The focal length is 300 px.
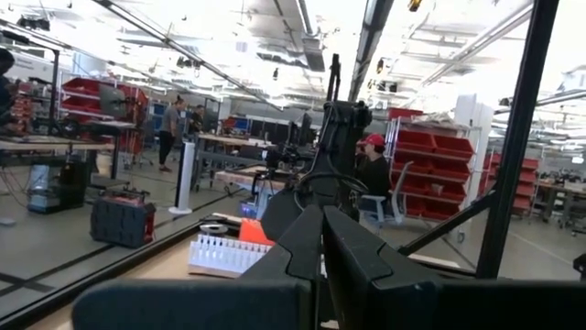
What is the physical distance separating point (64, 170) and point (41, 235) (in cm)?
99.0

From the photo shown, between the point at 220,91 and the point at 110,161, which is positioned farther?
the point at 220,91

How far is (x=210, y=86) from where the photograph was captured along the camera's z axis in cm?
523.3

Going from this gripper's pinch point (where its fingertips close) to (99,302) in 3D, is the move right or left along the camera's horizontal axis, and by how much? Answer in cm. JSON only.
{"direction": "left", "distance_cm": 3.4}

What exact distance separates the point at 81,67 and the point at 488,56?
20.635 ft

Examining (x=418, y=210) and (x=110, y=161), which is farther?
(x=110, y=161)

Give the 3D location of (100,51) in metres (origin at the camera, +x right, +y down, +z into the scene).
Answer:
(-3.255, -1.935, 4.905)

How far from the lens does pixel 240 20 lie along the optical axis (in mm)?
4605

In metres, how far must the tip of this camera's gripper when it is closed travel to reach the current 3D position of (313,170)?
0.351

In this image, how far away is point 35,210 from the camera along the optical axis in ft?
11.023

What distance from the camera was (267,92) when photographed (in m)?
5.162

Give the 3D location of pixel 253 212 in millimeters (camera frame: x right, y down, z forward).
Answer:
(-366, 390, 2602)

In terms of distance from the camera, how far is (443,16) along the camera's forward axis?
12.519 ft

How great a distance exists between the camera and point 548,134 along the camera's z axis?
14.446 ft

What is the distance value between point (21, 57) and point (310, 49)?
4085mm

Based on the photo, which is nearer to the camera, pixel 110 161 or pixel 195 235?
pixel 195 235

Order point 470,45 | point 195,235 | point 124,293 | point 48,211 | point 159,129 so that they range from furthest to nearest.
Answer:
point 159,129 > point 470,45 > point 48,211 > point 195,235 > point 124,293

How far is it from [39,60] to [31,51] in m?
0.126

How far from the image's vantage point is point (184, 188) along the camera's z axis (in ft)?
12.628

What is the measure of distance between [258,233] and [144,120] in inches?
188.62

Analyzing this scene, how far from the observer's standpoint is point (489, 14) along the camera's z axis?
3.623m

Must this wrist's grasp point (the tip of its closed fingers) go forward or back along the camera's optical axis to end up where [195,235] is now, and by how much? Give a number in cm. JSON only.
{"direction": "forward", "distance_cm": 66.6}

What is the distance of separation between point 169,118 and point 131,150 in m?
0.798

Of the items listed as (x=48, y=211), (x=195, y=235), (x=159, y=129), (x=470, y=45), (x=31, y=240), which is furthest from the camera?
(x=159, y=129)

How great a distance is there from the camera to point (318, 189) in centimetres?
43.0

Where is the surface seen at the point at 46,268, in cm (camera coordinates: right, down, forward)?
(-191.8, 77.4, 226.1)

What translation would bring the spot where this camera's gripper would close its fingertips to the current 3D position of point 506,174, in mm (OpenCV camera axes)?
(480, -3, 571)
